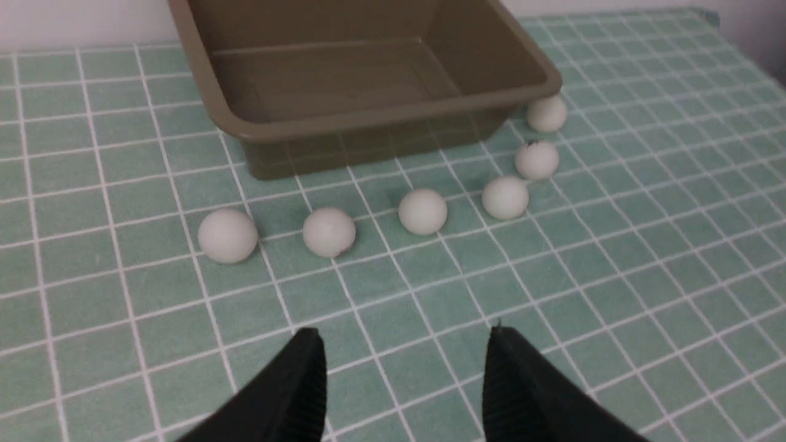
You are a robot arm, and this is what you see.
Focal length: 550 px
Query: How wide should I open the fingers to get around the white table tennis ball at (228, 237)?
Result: 39 mm
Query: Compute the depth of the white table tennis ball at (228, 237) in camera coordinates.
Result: 378 mm
